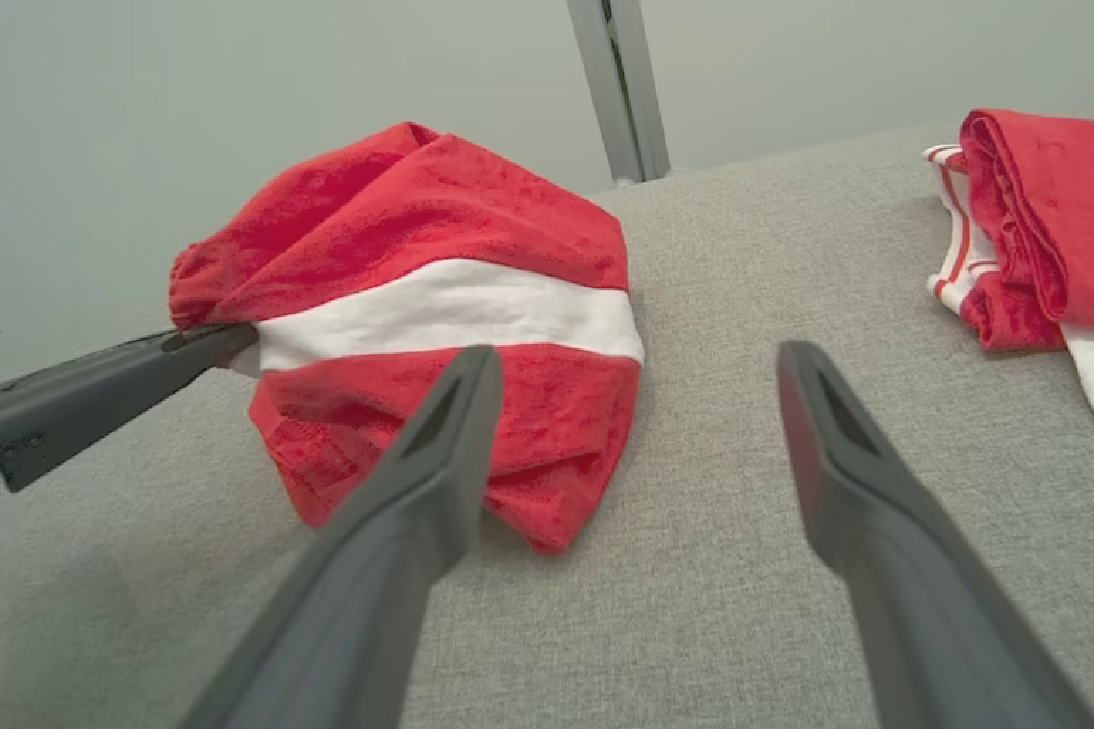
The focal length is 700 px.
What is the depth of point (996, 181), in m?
0.305
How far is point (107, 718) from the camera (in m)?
0.232
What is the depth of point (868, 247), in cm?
35.3
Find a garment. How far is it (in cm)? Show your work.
Location: (408, 252)
Opposite edges: (170, 301), (643, 357)
Size in the image = sqrt((643 - 170)**2 + (357 - 301)**2) = 476 px
Actual size ~ 16.8 cm
Distance from the camera = focal length * actual size / size in the image = 700 * 16.8 / 476 = 24.7 cm
